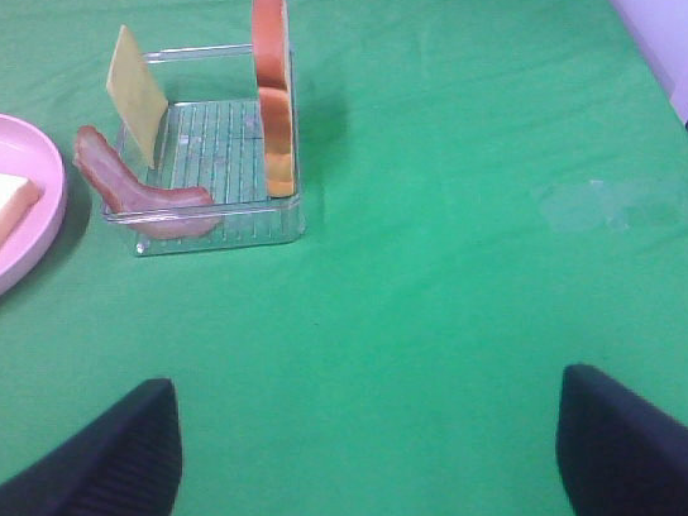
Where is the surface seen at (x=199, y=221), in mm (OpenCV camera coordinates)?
(-102, -26, 449)

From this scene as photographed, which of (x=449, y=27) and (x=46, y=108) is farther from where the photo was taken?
(x=449, y=27)

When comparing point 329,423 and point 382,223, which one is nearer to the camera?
point 329,423

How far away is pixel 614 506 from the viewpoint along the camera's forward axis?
0.099 meters

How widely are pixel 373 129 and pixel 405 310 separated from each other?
0.608 ft

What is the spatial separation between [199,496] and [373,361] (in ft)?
0.415

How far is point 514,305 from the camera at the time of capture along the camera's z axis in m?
0.419

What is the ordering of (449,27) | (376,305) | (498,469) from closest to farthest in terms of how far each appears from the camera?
(498,469) → (376,305) → (449,27)

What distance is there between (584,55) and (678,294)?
274mm

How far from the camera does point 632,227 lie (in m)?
0.457

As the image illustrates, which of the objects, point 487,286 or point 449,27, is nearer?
point 487,286

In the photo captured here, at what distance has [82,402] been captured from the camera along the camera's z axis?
1.277 feet

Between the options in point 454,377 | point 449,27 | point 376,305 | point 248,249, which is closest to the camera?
point 454,377

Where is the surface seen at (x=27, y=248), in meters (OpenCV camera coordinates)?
(-0.212, -0.006, 0.432)

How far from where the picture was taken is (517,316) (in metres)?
0.414

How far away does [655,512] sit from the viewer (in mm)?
86

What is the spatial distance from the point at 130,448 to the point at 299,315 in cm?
32.4

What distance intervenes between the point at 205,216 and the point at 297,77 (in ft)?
0.680

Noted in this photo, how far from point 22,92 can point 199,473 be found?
406 mm

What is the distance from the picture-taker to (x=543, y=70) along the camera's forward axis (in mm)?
578

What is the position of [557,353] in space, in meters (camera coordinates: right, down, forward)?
(0.134, 0.060, 0.395)

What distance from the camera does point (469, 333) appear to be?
1.336 feet

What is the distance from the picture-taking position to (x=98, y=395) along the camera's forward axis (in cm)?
39.2
